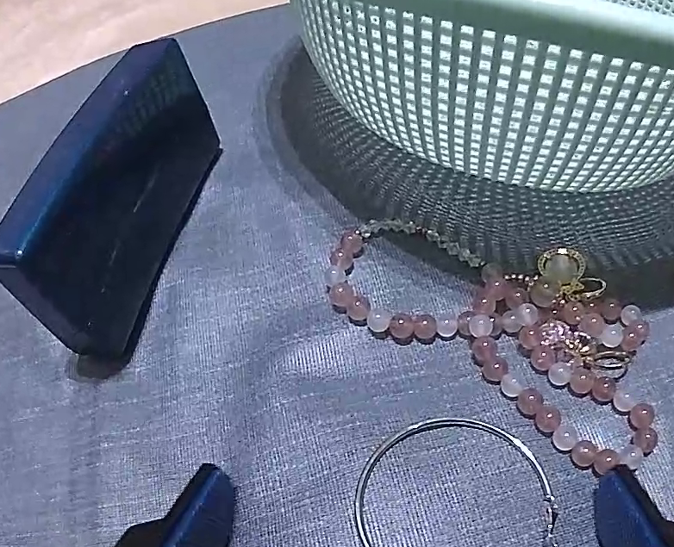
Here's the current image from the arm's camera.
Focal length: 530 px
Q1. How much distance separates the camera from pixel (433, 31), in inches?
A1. 4.2 in.

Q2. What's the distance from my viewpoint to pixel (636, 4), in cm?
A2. 20.8 cm.

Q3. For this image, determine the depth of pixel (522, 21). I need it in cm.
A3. 8.8 cm.

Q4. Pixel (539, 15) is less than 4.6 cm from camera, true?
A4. No.

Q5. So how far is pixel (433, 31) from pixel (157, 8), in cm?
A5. 27.1 cm.

